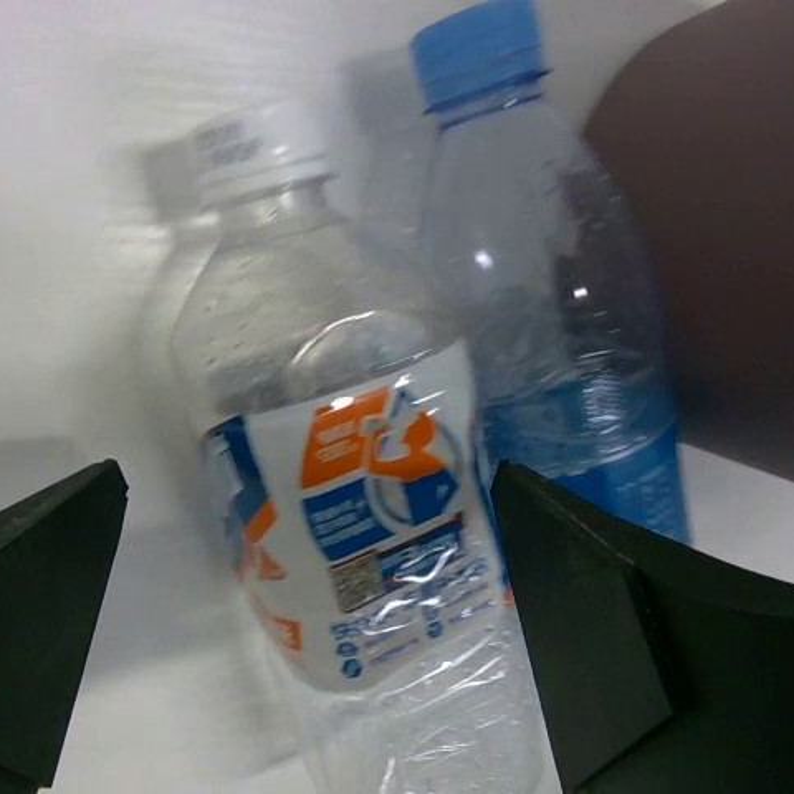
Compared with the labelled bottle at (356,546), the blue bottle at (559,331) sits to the right in the photo.
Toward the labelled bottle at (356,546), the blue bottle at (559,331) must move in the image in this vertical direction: down.
